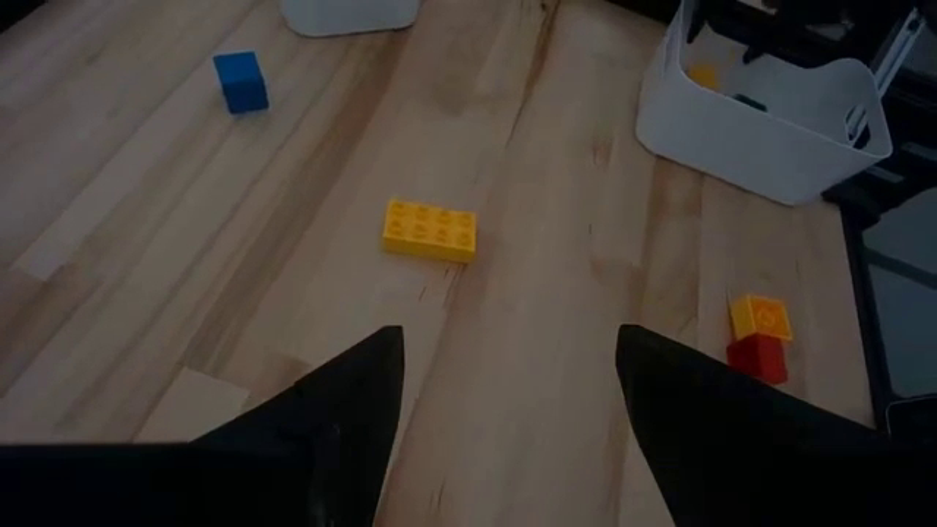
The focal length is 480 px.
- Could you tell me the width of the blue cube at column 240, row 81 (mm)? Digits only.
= 30
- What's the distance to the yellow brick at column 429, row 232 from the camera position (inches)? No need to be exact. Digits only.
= 13
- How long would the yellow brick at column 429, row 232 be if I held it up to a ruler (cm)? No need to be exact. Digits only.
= 6
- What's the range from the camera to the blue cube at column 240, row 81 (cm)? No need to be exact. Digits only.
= 34
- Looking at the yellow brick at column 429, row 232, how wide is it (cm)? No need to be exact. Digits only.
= 4
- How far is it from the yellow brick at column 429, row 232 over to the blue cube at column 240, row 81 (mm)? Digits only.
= 179
